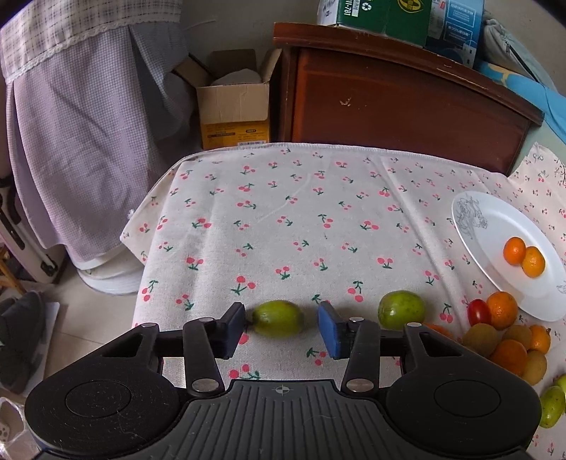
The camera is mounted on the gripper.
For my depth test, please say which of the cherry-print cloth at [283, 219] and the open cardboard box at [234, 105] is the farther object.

open cardboard box

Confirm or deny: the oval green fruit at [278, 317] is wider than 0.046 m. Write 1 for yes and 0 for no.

0

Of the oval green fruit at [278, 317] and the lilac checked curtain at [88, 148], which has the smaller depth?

oval green fruit

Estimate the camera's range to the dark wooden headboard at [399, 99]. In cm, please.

29.2

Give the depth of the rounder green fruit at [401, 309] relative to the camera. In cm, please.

15.2

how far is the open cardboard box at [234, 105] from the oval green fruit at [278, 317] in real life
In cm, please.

38.9

